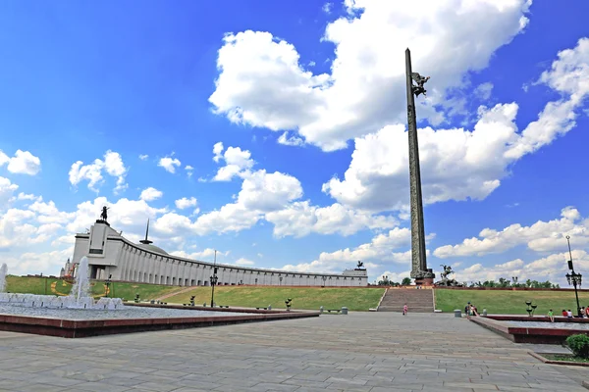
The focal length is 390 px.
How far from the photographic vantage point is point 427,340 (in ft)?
48.5

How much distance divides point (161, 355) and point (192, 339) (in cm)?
362

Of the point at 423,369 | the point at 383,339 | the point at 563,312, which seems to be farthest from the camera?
the point at 563,312

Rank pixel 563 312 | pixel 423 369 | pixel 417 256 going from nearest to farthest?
pixel 423 369 < pixel 563 312 < pixel 417 256

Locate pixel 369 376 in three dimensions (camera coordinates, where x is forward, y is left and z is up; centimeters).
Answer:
(741, -142, -343)

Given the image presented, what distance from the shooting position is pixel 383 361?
31.0ft

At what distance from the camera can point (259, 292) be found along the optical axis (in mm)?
58188

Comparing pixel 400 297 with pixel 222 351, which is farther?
pixel 400 297

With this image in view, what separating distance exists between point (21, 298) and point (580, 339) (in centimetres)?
4994

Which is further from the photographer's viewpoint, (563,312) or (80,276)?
(80,276)

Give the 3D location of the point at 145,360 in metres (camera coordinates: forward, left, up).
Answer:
(8.22, 3.13, -3.46)

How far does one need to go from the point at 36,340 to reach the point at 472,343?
45.2ft

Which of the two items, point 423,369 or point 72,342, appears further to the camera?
point 72,342

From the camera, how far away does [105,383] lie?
238 inches

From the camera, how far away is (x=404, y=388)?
650 centimetres

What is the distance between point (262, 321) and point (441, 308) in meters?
29.3

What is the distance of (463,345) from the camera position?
13508mm

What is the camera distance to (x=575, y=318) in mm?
28766

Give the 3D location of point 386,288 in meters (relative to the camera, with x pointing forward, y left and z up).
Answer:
(56.69, -13.30, -13.45)

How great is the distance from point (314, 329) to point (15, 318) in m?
11.7

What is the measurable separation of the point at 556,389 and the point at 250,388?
17.3ft

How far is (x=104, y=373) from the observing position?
674 cm

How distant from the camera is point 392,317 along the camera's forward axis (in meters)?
32.7
